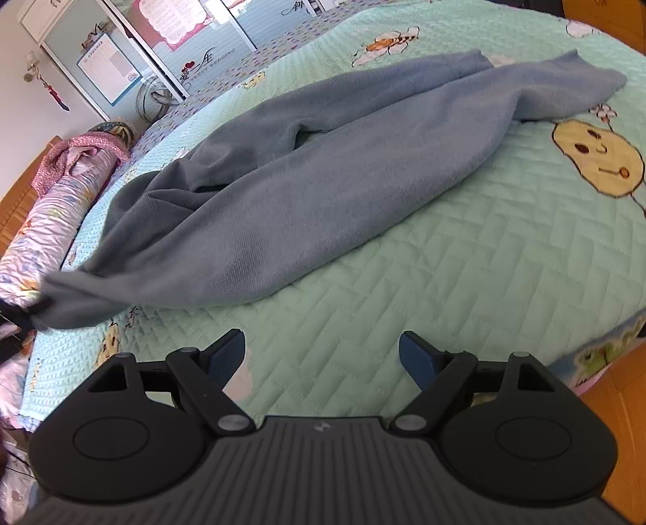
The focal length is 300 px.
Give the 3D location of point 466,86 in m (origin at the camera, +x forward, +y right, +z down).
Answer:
(0.246, 0.145, -0.181)

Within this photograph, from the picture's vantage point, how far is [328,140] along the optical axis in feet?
0.983

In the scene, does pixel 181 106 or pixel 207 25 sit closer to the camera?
pixel 181 106

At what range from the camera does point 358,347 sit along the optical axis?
176 mm

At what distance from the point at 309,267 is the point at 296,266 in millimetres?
10

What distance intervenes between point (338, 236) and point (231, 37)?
2463 mm

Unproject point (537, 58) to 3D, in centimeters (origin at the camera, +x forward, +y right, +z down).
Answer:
(23.8, 26.6, -25.5)

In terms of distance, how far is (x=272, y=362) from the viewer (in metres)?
0.198

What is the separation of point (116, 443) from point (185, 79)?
271.3cm

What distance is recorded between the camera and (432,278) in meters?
0.177

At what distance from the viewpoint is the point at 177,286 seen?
0.250 metres

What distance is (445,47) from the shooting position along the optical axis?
1.134 ft

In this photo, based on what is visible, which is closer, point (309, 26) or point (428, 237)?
point (428, 237)

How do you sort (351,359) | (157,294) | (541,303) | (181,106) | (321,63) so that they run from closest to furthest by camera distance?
(541,303), (351,359), (157,294), (321,63), (181,106)

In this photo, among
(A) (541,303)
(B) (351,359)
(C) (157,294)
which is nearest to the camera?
(A) (541,303)

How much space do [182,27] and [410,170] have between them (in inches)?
99.67

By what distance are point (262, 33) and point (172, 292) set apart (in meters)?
2.440

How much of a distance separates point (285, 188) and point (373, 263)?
0.126 m

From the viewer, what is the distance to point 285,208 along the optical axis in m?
0.265

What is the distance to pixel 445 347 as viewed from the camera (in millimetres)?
151

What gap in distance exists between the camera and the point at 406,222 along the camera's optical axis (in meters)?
0.210

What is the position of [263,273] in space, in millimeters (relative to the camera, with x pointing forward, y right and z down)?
(236, -49, 9)
